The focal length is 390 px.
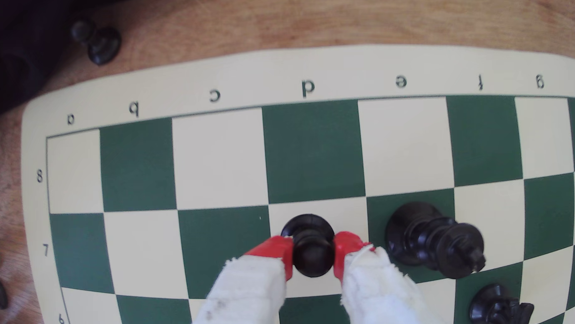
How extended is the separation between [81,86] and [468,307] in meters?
0.204

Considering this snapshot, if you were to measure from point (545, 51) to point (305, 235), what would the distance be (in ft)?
0.489

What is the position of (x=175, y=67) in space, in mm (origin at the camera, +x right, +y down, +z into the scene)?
(-47, -40, 153)

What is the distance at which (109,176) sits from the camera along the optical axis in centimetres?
15.3

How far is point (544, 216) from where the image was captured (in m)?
0.141

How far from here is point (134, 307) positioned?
0.489 ft

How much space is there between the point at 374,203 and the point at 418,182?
1.9 cm

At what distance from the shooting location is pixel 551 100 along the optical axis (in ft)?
0.468

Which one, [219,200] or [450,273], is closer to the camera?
[450,273]

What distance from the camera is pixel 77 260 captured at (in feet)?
0.498

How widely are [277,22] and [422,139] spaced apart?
0.076m

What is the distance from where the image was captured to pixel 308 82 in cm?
14.9

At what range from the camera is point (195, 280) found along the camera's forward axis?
14.8 centimetres

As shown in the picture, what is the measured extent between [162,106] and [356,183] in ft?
0.278

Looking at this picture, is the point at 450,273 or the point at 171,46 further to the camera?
the point at 171,46

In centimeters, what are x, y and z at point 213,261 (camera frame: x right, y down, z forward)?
(-3.0, 4.0, 14.8)

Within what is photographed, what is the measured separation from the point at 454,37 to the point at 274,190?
10.2cm

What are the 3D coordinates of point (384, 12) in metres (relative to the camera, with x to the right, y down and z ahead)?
(0.041, -0.064, 0.149)

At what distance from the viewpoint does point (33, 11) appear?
11.1 cm

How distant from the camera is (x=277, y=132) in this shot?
0.489ft
